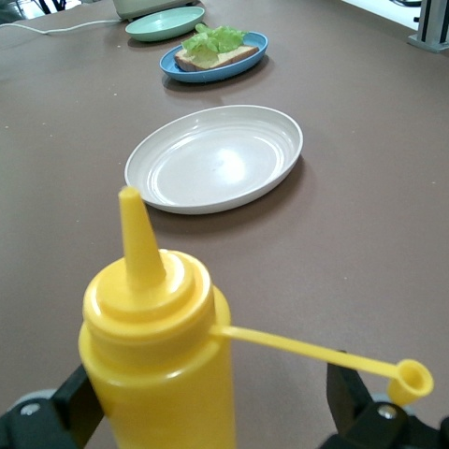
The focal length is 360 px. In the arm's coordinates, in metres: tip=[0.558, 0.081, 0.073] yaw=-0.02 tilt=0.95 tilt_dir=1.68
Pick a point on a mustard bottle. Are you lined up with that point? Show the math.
Mustard bottle: pixel (163, 375)
Spot straight below the gripper: (224, 358)
Offset right in the image ~ -0.008 m
Offset up in the image ~ -0.028 m
Image right, in the arm's axes = (cos(yaw), sin(yaw)) = (cos(-0.02), sin(-0.02)) = (1.000, -0.020)
Image up, in the arm's axes = (-sin(yaw), cos(yaw)) = (0.020, 1.000)
Move = offset right * image right + offset up * image up = -0.008 * (1.000, -0.020) + (-0.028) * (0.020, 1.000) = (-0.009, -0.028) m
Goal = tip + move = (0.558, 0.081) + (-0.009, -0.028) = (0.549, 0.053) m
Length of the move = sqrt((-0.009)**2 + (-0.028)**2) = 0.029 m
Lined up (within 0.02 m)? 0.029 >= 0.02, so no
